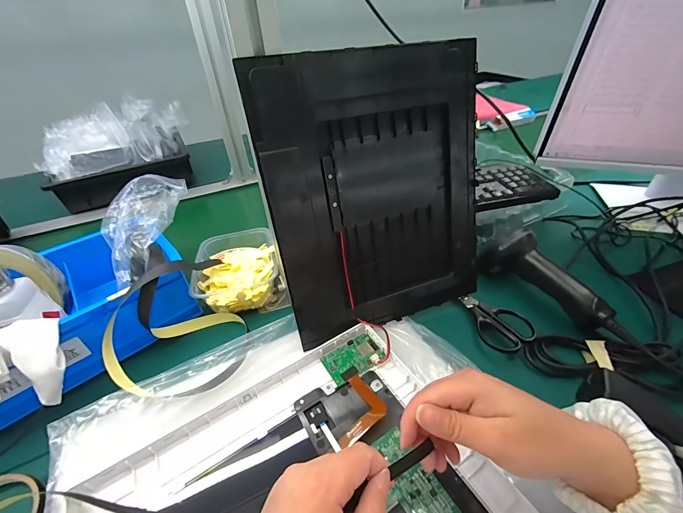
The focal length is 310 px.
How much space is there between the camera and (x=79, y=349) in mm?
341

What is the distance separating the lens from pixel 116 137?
0.74m

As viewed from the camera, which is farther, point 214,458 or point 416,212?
point 416,212

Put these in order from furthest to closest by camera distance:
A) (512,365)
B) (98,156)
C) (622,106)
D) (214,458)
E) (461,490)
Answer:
(98,156) > (622,106) > (512,365) > (214,458) > (461,490)

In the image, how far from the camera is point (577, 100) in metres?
0.46

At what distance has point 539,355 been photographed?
352 mm

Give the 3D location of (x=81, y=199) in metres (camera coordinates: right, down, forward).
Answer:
(-0.564, -0.123, 0.671)

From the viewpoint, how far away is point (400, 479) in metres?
0.25

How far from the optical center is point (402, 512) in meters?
0.24

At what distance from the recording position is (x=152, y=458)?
28.1cm

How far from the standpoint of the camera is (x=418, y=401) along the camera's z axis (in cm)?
20.6

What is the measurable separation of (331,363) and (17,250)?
39.3 centimetres

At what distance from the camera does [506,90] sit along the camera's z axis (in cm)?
141.6

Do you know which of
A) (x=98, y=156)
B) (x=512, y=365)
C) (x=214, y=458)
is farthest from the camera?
(x=98, y=156)

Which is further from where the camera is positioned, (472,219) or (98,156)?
(98,156)

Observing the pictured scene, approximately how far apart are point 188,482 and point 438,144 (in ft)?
1.33

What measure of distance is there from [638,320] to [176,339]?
593mm

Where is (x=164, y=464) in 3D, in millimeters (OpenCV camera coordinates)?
(-160, 187, 279)

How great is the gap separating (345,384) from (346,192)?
200 mm

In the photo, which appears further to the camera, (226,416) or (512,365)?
(512,365)

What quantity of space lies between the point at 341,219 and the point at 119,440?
296 millimetres

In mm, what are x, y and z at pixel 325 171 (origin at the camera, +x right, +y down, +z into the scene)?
(-15, -83, 301)
